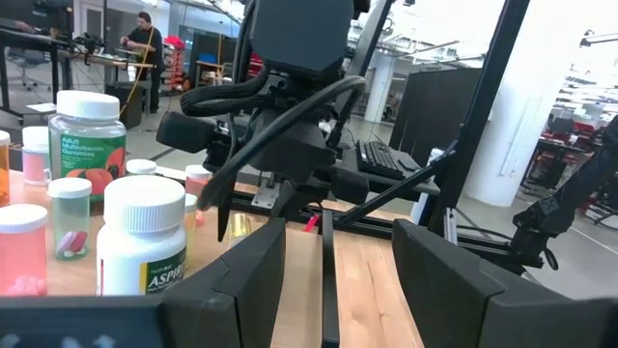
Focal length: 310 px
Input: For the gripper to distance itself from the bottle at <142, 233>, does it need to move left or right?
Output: Right
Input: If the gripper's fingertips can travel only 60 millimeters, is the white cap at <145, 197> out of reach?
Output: Yes
